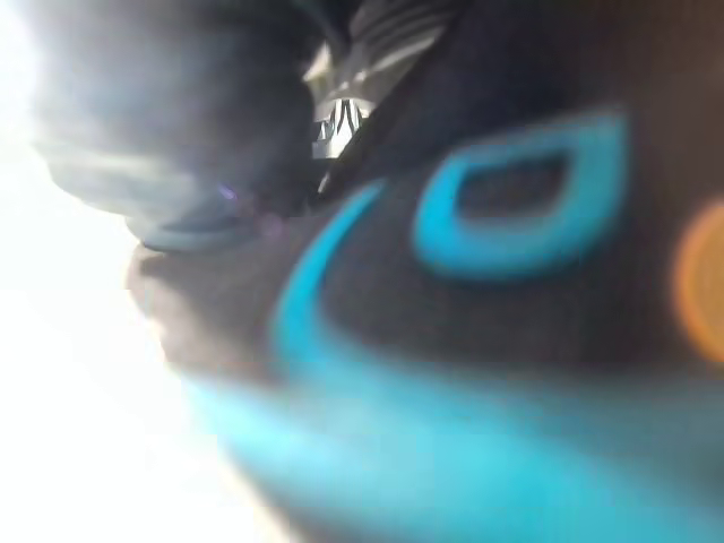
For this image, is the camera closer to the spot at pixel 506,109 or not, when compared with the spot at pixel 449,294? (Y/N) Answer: N
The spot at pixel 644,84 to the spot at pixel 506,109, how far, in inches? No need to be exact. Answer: I get 1 in.
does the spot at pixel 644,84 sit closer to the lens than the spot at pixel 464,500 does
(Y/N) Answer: N
